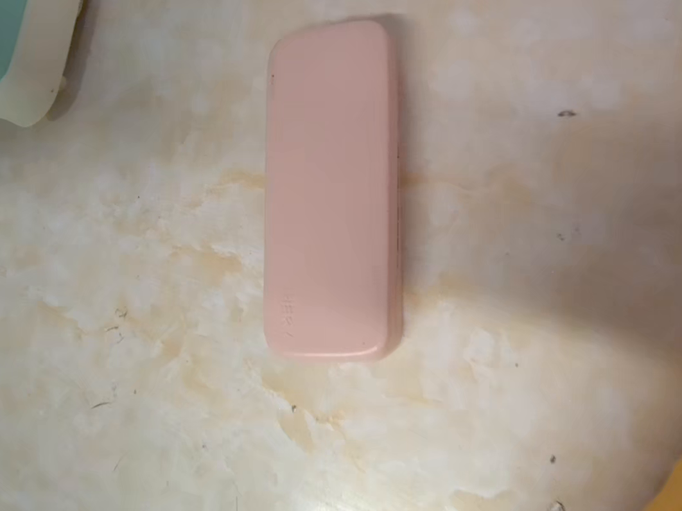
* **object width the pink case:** 7.1cm.
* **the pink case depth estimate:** 21.7cm.
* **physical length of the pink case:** 16.3cm.
